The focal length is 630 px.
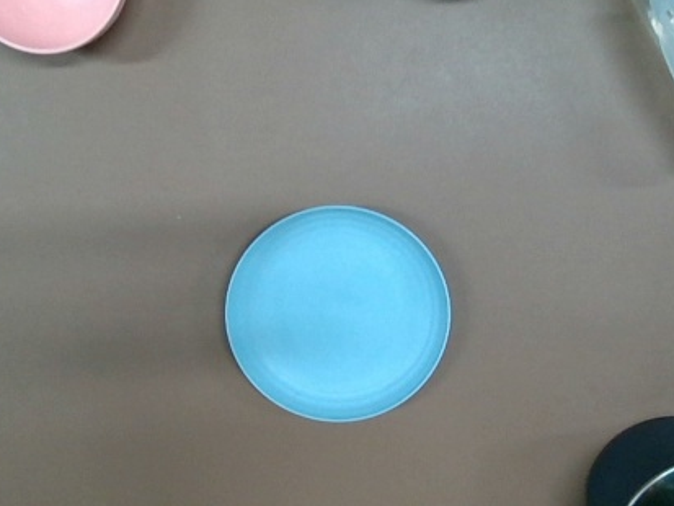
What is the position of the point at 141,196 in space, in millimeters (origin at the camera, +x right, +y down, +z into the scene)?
(-173, -49, 565)

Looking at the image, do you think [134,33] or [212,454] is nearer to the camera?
[134,33]

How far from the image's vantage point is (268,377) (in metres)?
0.583

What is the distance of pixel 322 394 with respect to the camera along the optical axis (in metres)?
0.587

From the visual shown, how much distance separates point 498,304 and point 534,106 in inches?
6.88

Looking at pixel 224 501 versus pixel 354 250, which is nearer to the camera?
pixel 354 250

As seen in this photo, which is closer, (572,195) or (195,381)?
(572,195)

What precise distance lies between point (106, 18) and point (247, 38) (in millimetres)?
110

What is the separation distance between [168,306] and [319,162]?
190mm

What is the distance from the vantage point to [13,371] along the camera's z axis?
0.597 metres

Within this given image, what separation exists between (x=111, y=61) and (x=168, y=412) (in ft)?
1.051

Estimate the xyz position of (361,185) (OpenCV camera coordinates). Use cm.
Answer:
(2.2, -5.8, 55.9)

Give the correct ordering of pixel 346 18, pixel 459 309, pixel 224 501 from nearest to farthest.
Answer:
pixel 346 18
pixel 459 309
pixel 224 501

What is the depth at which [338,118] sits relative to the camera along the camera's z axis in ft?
1.801

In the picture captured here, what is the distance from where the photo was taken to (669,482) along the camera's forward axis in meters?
0.529

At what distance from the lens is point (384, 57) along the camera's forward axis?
53.9cm

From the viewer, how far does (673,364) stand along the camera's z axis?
57.9 centimetres

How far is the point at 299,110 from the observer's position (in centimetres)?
54.8

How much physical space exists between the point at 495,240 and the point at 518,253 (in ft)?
0.079

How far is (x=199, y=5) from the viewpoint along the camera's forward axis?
0.535 m

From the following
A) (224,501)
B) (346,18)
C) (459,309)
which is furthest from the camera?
(224,501)

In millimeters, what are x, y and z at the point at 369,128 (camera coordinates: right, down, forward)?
(28, -106, 550)

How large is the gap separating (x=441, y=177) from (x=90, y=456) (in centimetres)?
43.0
